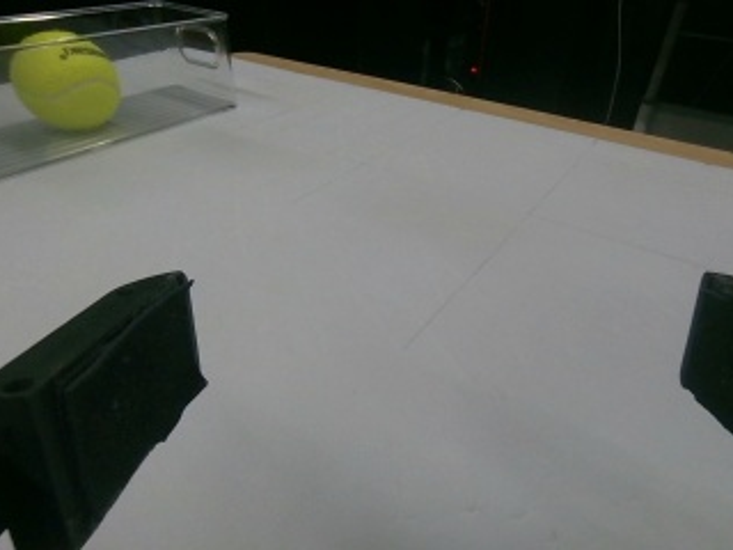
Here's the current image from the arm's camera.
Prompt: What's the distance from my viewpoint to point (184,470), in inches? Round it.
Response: about 6in

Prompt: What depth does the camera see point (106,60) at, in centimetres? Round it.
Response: about 34cm

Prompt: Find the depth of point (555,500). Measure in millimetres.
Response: about 146mm

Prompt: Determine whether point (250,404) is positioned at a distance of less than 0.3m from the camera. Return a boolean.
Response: true

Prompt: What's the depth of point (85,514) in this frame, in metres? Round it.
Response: about 0.06m

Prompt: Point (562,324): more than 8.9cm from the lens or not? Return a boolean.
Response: true

